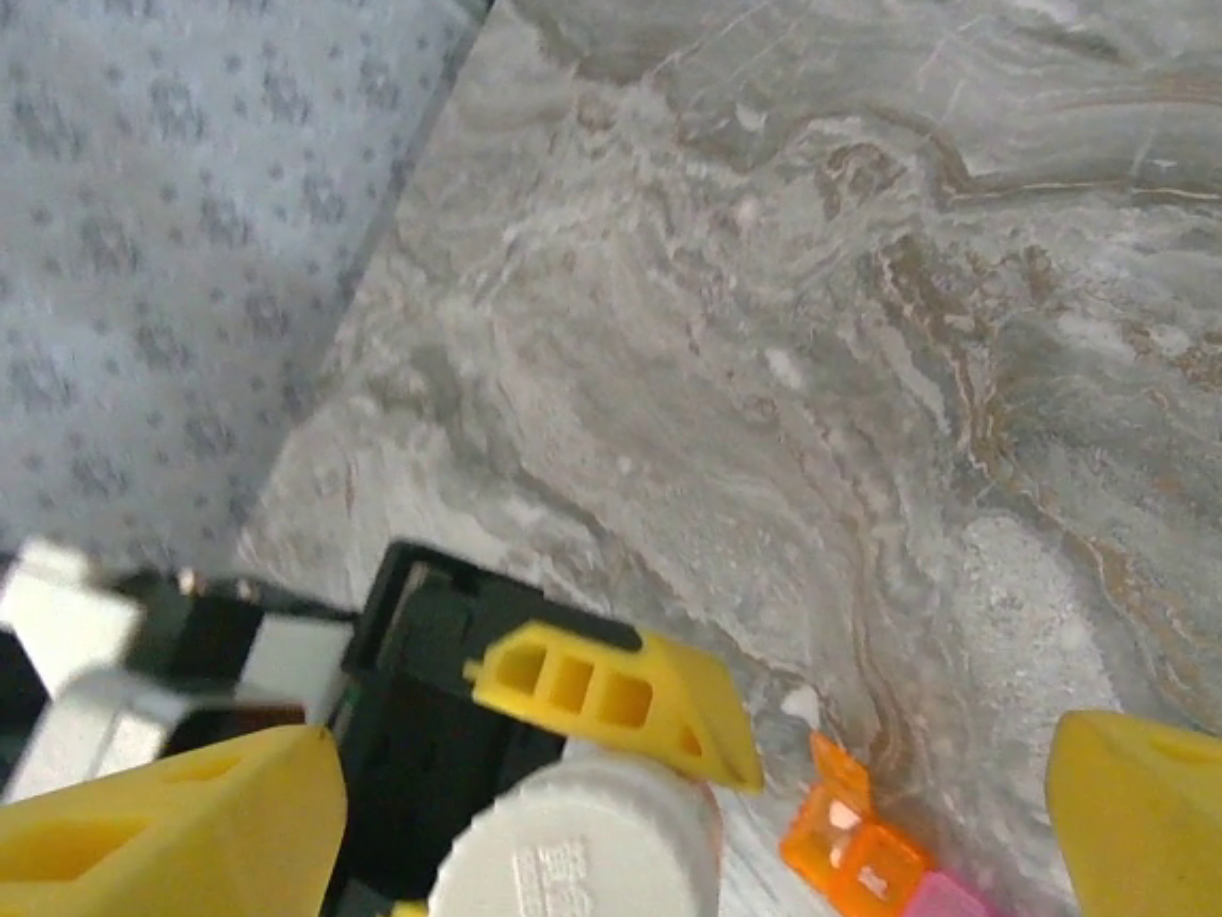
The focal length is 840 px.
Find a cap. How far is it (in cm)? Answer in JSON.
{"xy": [572, 871], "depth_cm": 11.9}
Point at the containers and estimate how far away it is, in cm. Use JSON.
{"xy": [886, 879], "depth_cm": 33.9}
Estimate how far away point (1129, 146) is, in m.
0.40
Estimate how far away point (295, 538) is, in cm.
66.5
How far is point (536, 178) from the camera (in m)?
0.63
